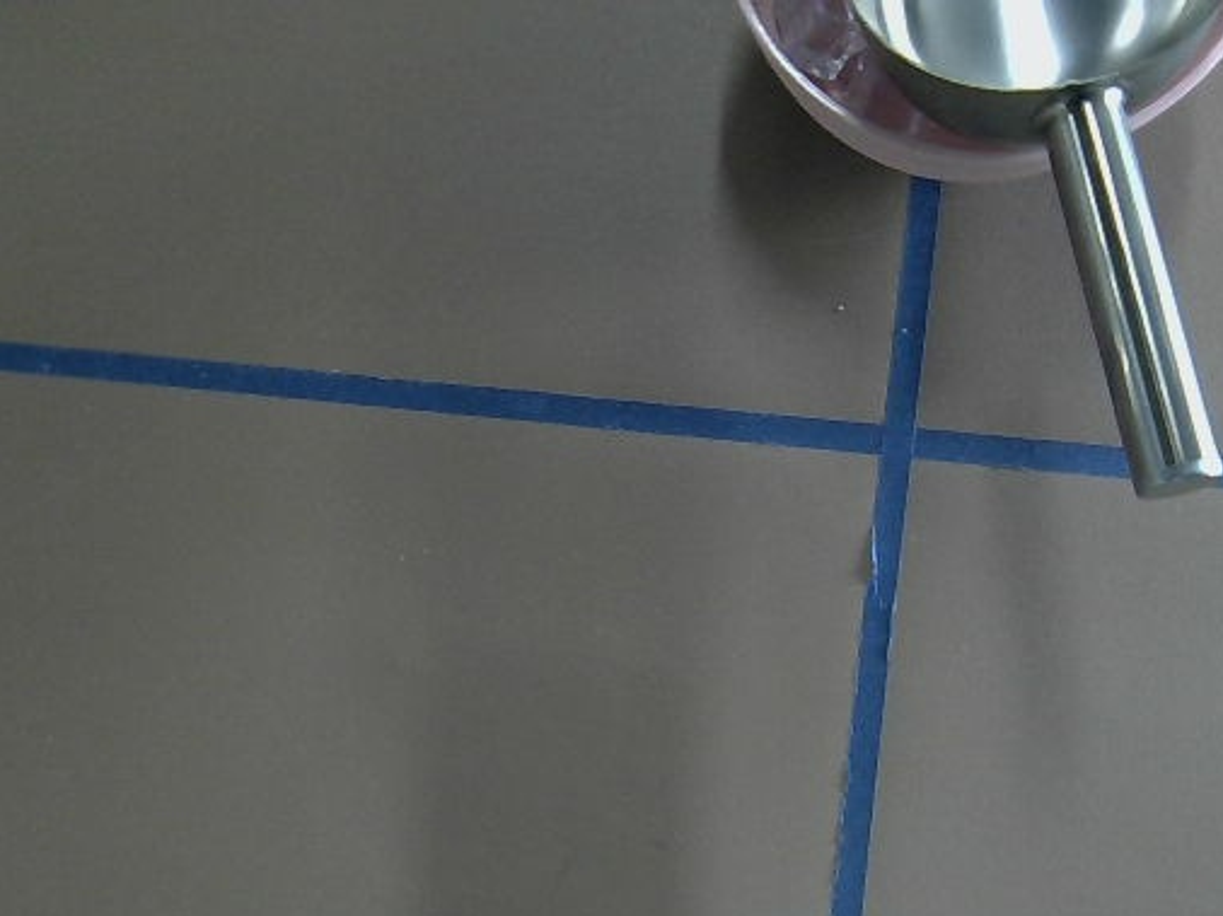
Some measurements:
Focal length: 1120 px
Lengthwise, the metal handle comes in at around 95 millimetres.
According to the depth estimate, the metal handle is 244 millimetres from the camera.
